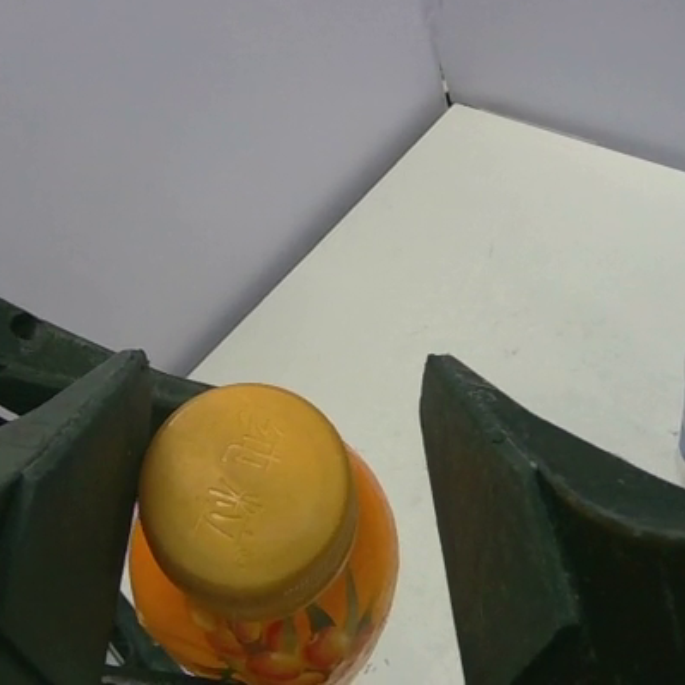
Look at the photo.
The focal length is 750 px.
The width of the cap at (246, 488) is 3.6 centimetres.
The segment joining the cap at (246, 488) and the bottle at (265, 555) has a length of 1.1 centimetres.
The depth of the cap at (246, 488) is 12.3 centimetres.
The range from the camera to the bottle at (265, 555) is 11.8 centimetres.
